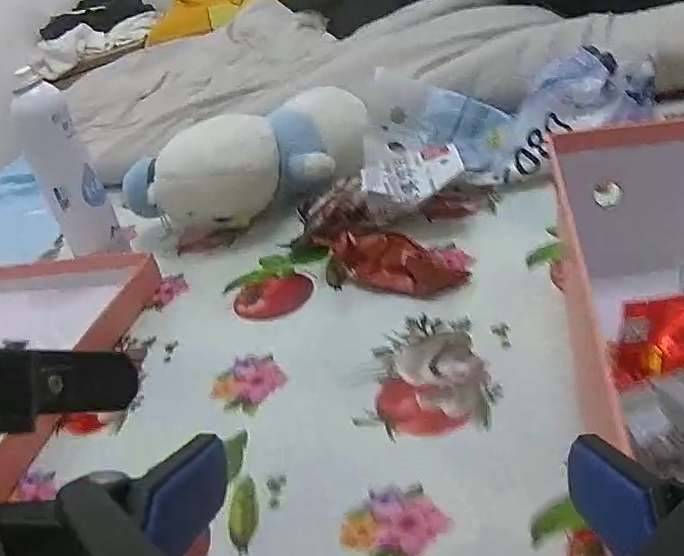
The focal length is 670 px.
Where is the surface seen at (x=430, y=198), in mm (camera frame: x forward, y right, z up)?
(612, 81, 74)

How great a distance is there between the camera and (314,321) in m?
0.50

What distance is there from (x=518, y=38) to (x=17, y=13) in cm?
174.9

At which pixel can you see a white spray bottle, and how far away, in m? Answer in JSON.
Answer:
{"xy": [65, 172], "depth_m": 0.592}

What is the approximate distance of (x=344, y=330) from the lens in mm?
484

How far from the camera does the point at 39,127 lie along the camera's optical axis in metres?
0.56

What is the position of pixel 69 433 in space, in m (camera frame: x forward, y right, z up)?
(0.456, -0.205, -0.114)

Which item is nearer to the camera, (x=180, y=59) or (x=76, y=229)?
(x=76, y=229)

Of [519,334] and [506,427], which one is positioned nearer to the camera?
[506,427]

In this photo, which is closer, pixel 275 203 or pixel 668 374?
pixel 668 374

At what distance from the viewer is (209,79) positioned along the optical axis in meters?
1.06

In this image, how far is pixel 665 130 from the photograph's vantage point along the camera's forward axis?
390 mm

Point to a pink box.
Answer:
[584,306]

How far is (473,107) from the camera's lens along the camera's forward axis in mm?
670

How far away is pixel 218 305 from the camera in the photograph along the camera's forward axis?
557mm

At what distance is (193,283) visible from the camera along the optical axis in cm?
60.1

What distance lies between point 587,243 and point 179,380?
0.31 metres

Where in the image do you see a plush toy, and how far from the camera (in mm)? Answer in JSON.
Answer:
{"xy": [244, 154], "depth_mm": 611}

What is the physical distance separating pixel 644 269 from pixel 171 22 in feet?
5.53

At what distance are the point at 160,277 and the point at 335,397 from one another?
0.27 meters
